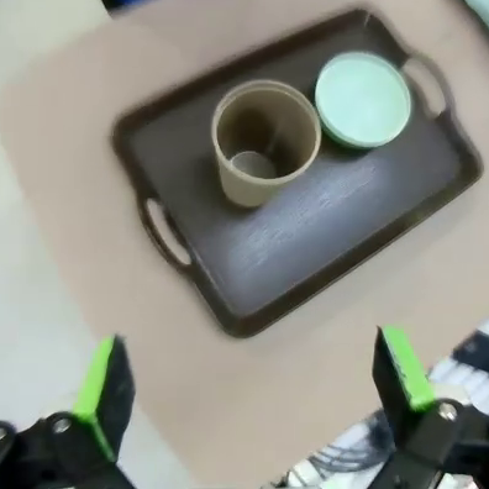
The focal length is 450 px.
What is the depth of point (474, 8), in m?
0.635
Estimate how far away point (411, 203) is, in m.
0.542
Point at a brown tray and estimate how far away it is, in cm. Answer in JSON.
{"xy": [261, 261], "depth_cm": 49.6}
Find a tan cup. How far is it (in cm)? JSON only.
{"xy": [266, 136], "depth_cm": 46.3}
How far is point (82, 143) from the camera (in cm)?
48.7
